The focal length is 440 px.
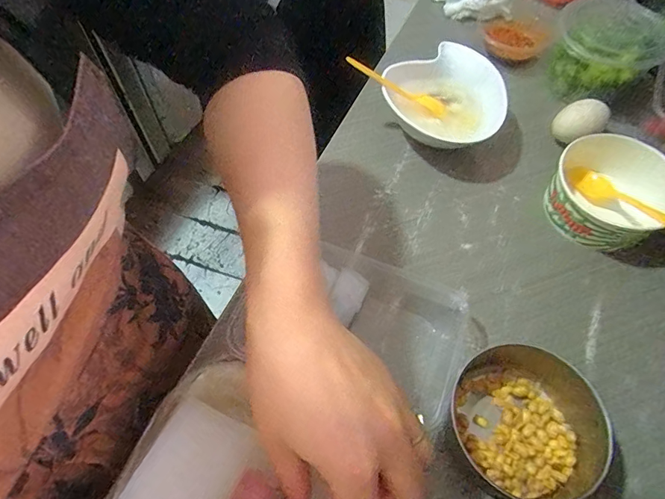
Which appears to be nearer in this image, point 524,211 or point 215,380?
point 215,380

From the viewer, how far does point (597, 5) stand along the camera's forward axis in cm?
47.6

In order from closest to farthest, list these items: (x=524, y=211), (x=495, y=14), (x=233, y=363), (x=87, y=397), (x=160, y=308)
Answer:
(x=87, y=397) → (x=233, y=363) → (x=160, y=308) → (x=524, y=211) → (x=495, y=14)

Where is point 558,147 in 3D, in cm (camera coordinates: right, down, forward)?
(23.3, -10.5, 45.9)

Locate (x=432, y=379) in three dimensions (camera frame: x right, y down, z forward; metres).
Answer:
(0.079, 0.103, 0.348)

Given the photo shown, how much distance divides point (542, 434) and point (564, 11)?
475mm

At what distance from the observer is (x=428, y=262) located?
1.308 feet

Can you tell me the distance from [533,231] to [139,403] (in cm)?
37.7

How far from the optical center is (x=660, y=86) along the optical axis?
450 mm

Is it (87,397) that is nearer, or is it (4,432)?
(4,432)

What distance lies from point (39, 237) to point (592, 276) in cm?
41.4

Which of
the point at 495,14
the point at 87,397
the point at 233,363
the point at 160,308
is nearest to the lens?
the point at 87,397

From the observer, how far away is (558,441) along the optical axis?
318 millimetres

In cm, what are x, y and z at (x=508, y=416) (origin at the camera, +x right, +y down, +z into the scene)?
(13.1, 12.4, 32.9)

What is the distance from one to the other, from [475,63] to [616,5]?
0.558 feet

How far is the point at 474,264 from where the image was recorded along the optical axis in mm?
399

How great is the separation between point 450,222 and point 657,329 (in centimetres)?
18.6

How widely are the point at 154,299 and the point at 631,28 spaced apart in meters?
0.539

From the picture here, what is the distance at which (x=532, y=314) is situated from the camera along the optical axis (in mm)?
374

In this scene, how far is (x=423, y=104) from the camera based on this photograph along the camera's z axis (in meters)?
0.452

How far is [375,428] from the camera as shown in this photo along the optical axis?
0.208 meters

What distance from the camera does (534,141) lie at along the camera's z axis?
0.475 m

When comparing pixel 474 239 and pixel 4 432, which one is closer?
pixel 4 432
